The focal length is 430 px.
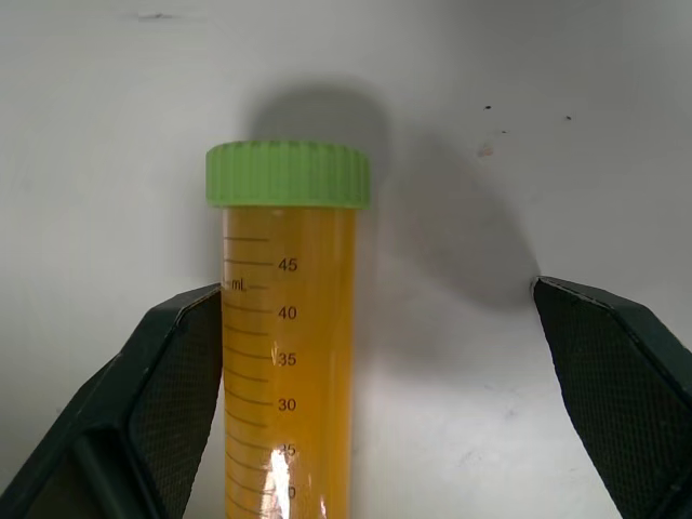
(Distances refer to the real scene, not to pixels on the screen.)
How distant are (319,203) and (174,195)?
0.05 m

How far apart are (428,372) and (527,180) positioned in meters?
0.05

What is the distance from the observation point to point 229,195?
8.2cm

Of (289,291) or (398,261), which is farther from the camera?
(398,261)

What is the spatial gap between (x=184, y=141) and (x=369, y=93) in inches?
1.86

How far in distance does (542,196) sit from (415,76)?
41 mm

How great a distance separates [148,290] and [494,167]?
9.2 cm

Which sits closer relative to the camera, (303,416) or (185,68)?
(303,416)

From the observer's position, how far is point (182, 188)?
10.8 centimetres

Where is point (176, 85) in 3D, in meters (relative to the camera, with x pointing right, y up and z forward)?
(-0.041, 0.043, 0.106)

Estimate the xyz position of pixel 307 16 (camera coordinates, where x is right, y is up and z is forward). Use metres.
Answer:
(-0.008, 0.058, 0.101)

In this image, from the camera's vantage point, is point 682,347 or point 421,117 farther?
point 421,117

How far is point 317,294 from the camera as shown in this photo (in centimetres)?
8.2

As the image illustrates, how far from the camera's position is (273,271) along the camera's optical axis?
79 millimetres

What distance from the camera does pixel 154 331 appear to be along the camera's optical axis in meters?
0.07

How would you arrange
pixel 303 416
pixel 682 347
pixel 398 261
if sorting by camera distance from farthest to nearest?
pixel 398 261
pixel 303 416
pixel 682 347

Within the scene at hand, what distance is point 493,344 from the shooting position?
4.16 inches

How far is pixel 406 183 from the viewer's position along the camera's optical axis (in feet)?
0.34

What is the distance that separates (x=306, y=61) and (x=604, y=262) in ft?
0.28

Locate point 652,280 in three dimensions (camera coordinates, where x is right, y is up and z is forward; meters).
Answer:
(0.075, -0.005, 0.101)

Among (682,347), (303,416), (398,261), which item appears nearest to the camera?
(682,347)

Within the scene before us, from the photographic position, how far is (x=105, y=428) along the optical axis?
5.5 centimetres

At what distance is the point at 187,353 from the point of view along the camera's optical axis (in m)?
0.08
